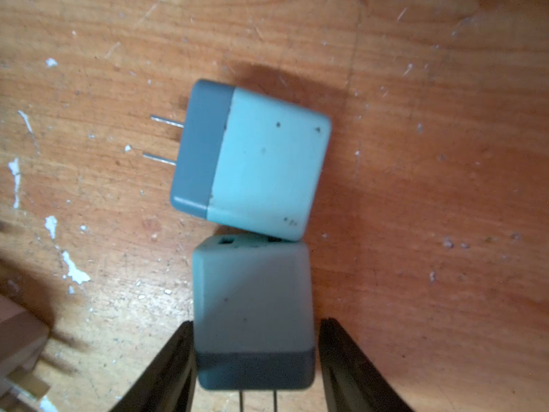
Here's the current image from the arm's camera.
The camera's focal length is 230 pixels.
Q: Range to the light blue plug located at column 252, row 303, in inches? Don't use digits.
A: three inches
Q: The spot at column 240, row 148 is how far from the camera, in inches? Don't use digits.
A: three inches
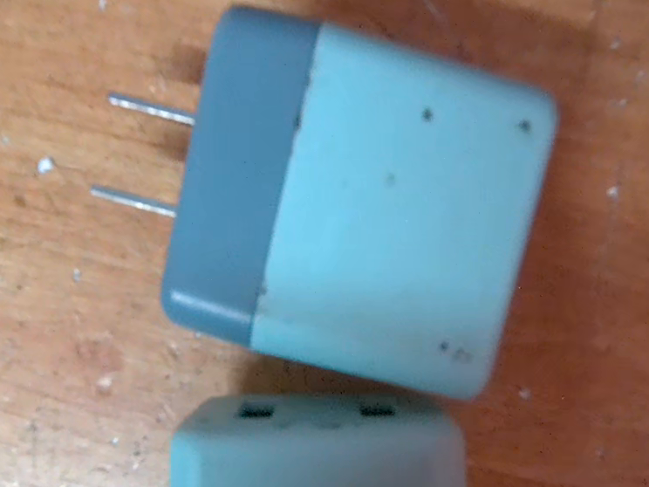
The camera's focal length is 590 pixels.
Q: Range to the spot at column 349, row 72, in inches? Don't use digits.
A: three inches
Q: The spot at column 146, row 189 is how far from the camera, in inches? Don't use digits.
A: four inches
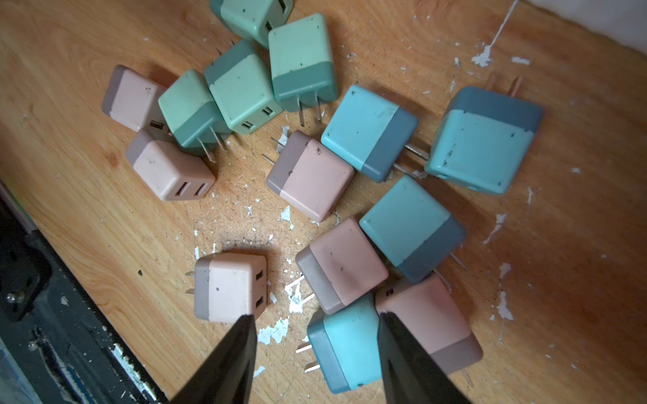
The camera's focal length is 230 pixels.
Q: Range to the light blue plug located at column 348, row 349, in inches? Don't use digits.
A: five inches
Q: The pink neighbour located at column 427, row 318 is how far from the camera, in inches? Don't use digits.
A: five inches
